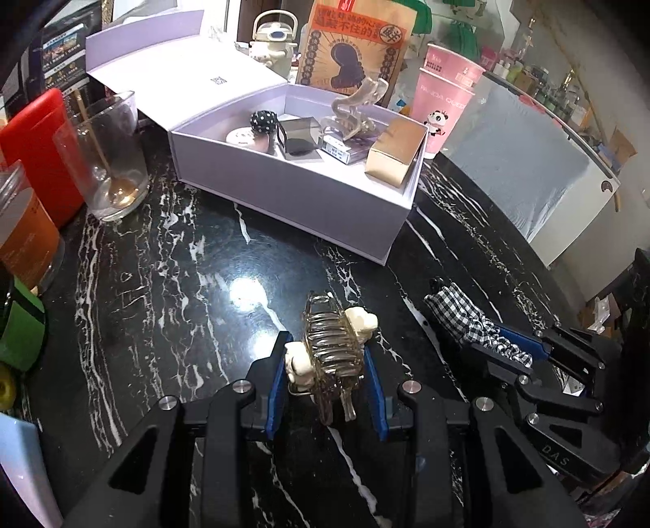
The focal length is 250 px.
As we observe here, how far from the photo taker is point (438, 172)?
317 millimetres

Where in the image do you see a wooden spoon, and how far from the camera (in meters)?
(123,192), 0.165 meters

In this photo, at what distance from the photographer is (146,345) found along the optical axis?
0.424ft

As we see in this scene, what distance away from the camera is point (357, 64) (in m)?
0.274

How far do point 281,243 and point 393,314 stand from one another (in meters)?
0.101

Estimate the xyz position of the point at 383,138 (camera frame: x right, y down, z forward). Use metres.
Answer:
(0.066, -0.151, 0.241)

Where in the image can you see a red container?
(36, 150)

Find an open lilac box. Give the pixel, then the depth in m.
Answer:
(292,195), 0.182 m

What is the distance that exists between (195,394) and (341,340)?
97 mm

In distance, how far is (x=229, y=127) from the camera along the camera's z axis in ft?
0.801

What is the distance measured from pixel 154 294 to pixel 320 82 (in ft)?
1.193

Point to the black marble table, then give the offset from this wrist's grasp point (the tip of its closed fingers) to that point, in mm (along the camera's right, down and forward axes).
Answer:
(170, 284), offset (-111, -28, 26)

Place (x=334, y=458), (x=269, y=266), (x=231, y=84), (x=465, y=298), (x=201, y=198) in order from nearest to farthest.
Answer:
(x=334, y=458), (x=465, y=298), (x=269, y=266), (x=201, y=198), (x=231, y=84)

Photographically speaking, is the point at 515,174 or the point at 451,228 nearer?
the point at 451,228

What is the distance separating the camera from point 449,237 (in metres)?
0.236

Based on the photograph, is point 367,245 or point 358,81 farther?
point 358,81

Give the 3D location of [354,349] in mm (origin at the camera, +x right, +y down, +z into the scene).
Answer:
(12, 30, 99)

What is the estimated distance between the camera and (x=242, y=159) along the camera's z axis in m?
0.170

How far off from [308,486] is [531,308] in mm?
273

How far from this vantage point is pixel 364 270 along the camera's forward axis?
0.631ft

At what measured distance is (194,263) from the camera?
0.170 metres
